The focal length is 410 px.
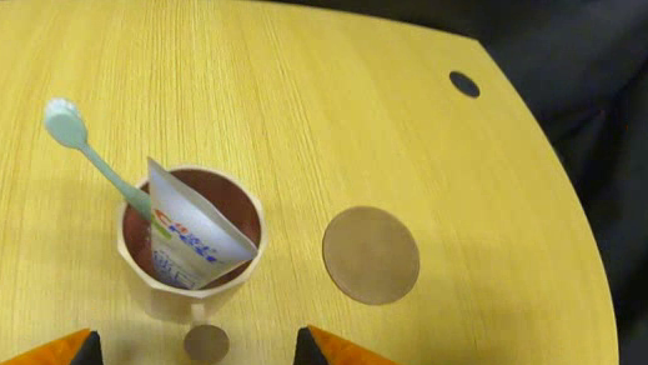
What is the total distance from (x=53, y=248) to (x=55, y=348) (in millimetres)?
153

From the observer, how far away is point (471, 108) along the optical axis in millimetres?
527

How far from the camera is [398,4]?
1.765ft

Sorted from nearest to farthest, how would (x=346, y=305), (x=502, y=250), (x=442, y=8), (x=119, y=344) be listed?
(x=119, y=344) → (x=346, y=305) → (x=502, y=250) → (x=442, y=8)

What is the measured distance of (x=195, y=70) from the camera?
1.204 feet

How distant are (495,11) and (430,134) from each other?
34.3 centimetres

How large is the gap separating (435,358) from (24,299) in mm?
325

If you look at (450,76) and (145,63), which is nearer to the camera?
(145,63)

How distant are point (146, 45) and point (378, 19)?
0.35 m

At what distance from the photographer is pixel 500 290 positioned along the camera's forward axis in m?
0.38

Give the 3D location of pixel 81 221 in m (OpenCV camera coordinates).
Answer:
(-0.172, 0.034, 0.248)

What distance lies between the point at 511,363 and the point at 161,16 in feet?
1.87

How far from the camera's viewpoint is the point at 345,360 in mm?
128

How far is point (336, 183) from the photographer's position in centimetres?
35.9

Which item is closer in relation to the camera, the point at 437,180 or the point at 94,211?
the point at 94,211

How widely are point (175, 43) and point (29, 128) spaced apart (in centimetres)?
18.8

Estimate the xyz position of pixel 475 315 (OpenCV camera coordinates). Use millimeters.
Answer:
(154, 140, 349)

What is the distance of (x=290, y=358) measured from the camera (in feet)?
0.84

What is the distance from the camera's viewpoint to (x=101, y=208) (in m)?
0.26

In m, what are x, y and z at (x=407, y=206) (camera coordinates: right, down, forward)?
(0.083, 0.026, 0.384)

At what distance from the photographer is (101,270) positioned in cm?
23.6

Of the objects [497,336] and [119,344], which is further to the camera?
[497,336]

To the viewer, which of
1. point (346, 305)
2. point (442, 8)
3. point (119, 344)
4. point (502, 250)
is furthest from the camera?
point (442, 8)
